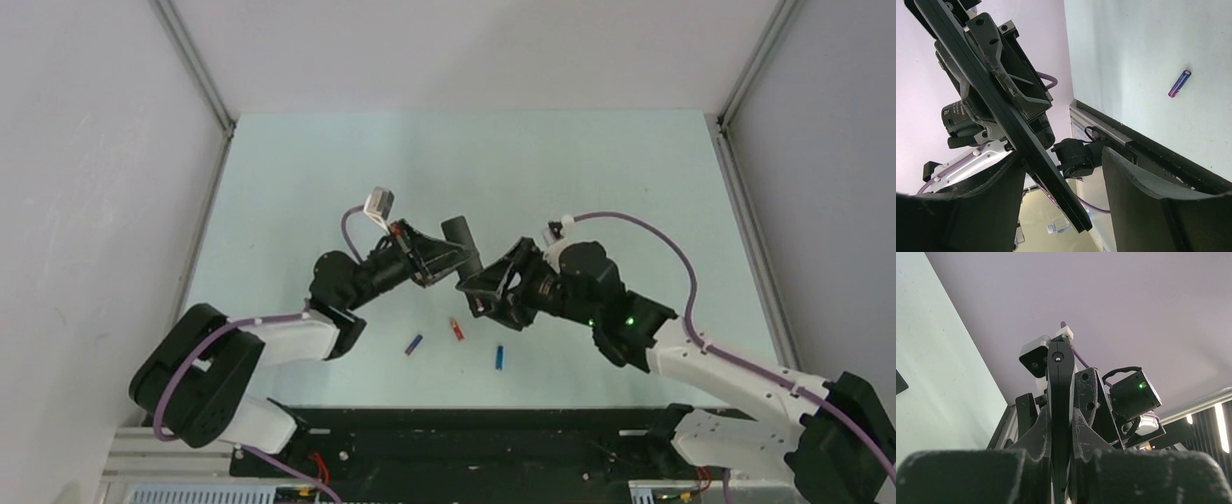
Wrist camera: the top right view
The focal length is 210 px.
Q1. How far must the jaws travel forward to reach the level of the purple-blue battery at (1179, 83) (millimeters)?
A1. 137 millimeters

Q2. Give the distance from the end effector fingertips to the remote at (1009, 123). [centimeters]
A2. 5.4 centimeters

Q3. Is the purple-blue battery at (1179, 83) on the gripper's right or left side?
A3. Right

